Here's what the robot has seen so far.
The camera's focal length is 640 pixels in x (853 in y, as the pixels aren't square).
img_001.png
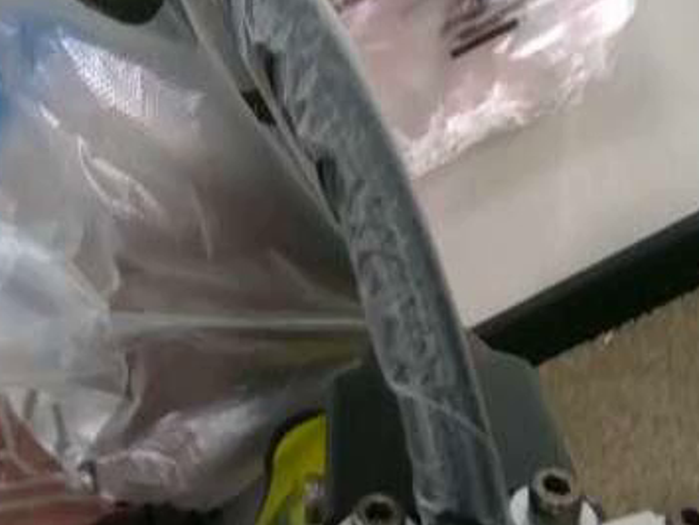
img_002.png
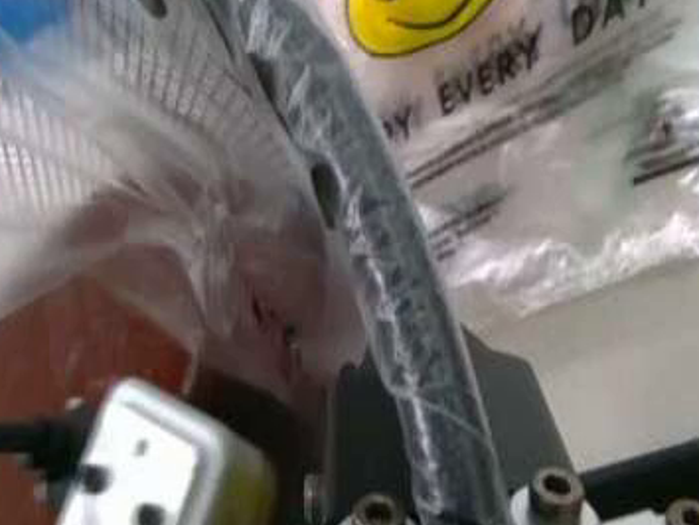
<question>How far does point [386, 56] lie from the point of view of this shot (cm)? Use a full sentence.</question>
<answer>In this image, the depth of point [386, 56] is roughly 38.8 cm.</answer>
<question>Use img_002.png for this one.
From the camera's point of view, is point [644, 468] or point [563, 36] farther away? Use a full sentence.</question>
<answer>Between point [563, 36] and point [644, 468], the greater distance from the camera belongs to point [644, 468].</answer>
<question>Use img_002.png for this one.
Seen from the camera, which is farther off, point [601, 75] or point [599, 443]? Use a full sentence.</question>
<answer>Comparing how far point [601, 75] and point [599, 443] are from the camera, the farther is point [599, 443].</answer>
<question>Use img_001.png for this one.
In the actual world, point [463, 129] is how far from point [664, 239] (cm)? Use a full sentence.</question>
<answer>Taking depth into account, point [463, 129] and point [664, 239] are 19.1 cm apart.</answer>
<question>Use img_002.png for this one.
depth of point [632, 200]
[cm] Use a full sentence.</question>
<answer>Point [632, 200] appears at a camera distance of 36.6 cm.</answer>
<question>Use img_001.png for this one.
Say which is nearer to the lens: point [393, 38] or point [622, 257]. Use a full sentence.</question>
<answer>Between point [393, 38] and point [622, 257], the one closer to the camera is point [393, 38].</answer>
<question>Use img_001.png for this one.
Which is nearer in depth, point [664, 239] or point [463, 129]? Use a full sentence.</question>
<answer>Comparing point [664, 239] and point [463, 129], the smaller distance from the camera belongs to point [463, 129].</answer>
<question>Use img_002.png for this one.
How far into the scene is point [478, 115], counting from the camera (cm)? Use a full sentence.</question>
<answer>In camera coordinates, point [478, 115] has a depth of 38.3 cm.</answer>
